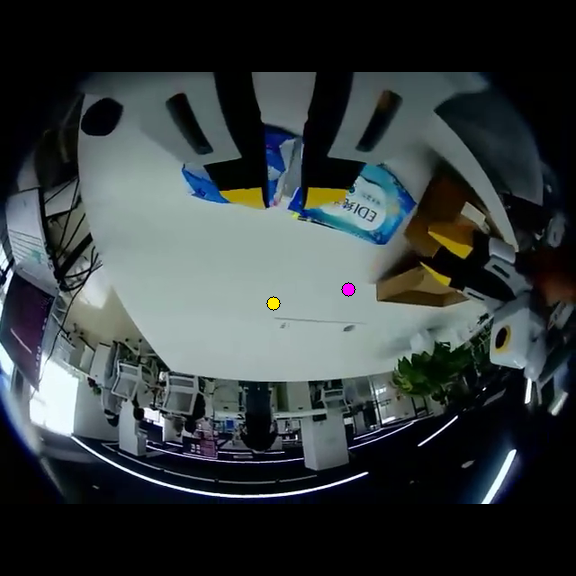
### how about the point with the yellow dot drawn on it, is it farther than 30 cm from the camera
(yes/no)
yes

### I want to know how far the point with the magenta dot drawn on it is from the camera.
42.8 cm

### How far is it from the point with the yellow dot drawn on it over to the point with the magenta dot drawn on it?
18.1 cm

